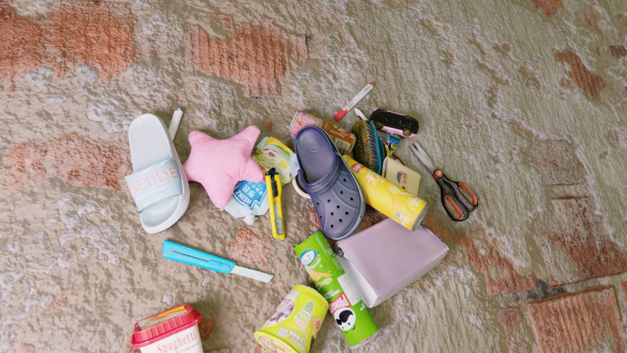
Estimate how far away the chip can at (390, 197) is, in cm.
96.2
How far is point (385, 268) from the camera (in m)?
0.902
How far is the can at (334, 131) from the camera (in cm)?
101.9
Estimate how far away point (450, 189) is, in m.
1.084
